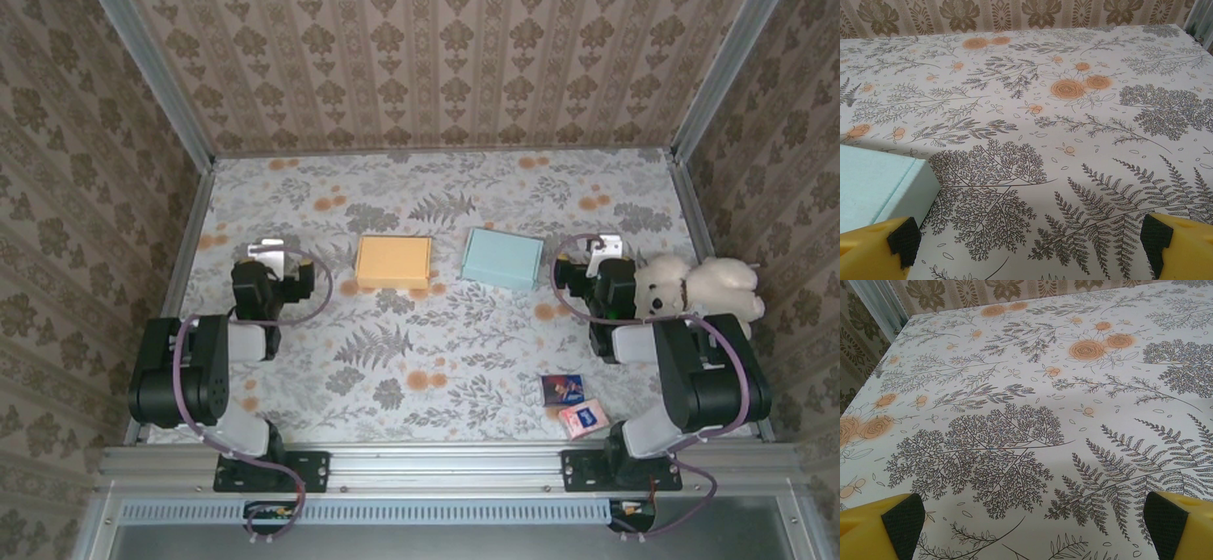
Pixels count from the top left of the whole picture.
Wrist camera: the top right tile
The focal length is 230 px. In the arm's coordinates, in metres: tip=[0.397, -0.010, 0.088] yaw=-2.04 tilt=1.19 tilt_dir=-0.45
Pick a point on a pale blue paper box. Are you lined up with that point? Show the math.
Pale blue paper box: at (875, 187)
Spot straight below the gripper: (1034, 272)
Offset right in the picture ≈ -0.100 m
Offset up in the picture ≈ 0.039 m
Picture right, in the arm's axes = (cos(yaw), sin(yaw)) = (cos(-2.04), sin(-2.04)) = (-0.452, -0.892)
Picture up, in the arm's axes = (-sin(yaw), cos(yaw)) = (0.892, -0.452)
Move = offset right × picture right + offset up × picture up = -0.100 × (-0.452, -0.892) + 0.039 × (0.892, -0.452) = (0.080, 0.072) m
New position = tip + move = (0.397, -0.010) + (0.080, 0.072) = (0.477, 0.062) m
Length of the move = √(0.080² + 0.072²) = 0.108 m
Lined up (within 0.02 m)? 0.108 ≥ 0.02, so no
